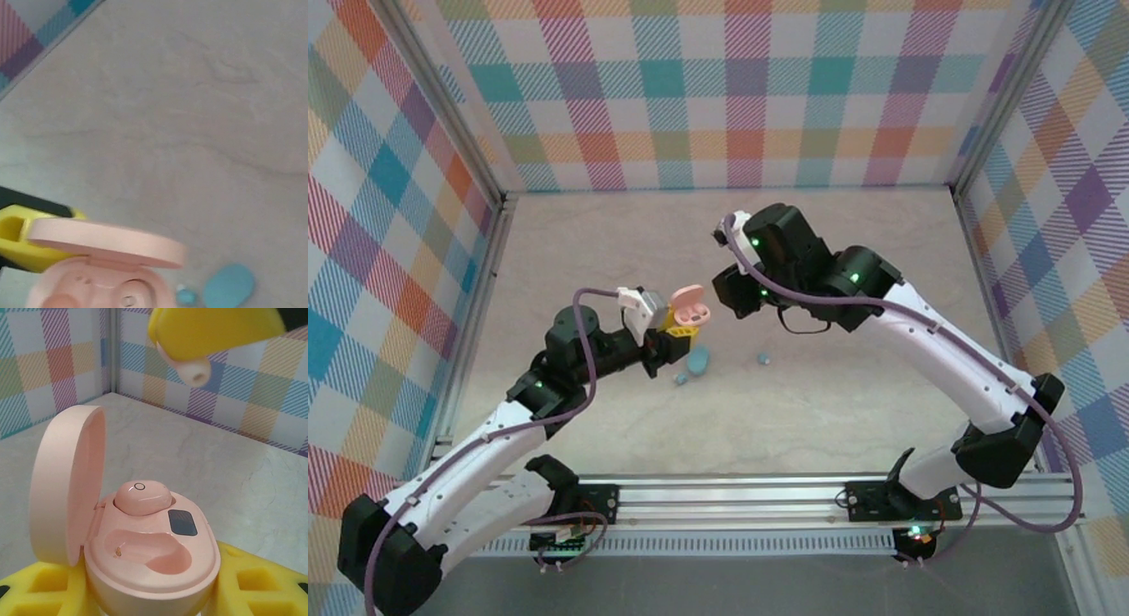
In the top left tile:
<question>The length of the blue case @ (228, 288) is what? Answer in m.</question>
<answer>Roughly 0.060 metres.</answer>
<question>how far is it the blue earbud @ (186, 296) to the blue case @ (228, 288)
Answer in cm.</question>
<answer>Roughly 4.9 centimetres.</answer>
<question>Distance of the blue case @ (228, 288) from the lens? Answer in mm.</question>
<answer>Roughly 382 millimetres.</answer>
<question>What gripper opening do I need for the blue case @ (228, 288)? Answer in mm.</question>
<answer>Roughly 41 millimetres.</answer>
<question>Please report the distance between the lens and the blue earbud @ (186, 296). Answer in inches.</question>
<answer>Roughly 15.7 inches.</answer>
